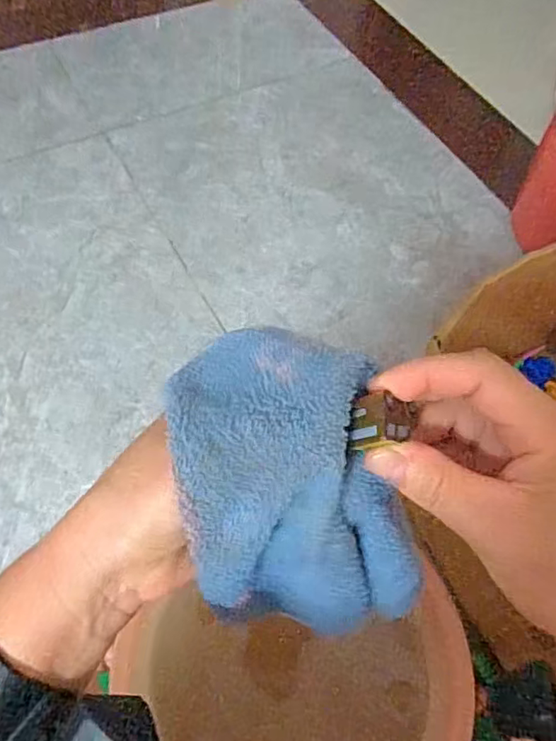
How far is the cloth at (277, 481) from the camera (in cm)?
24.5
